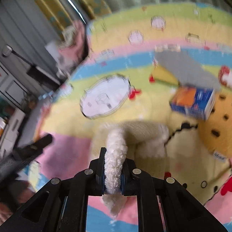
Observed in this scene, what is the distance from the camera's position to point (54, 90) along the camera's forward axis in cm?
122.7

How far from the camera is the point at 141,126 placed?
15.0 cm

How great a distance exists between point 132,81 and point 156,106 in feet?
0.353

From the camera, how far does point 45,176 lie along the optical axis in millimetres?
200

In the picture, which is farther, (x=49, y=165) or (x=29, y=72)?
(x=29, y=72)

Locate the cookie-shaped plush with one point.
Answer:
(227, 128)

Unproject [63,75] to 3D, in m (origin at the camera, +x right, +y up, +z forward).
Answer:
(-0.355, 0.283, 0.656)

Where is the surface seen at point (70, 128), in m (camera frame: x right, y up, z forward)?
(-0.117, -0.032, 0.264)

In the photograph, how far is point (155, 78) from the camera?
229 millimetres

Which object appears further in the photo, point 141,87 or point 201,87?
point 141,87

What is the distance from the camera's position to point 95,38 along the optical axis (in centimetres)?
49.3

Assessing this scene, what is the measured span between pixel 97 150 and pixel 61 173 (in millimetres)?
112

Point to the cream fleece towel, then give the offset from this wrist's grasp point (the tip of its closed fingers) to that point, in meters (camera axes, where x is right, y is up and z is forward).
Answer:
(148, 132), offset (0.050, 0.021, 0.021)

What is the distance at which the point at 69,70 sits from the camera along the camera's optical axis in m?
0.582

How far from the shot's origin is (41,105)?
157.2cm

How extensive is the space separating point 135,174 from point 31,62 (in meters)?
1.809

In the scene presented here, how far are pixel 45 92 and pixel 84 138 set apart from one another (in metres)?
1.955

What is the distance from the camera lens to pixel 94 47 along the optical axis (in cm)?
52.2
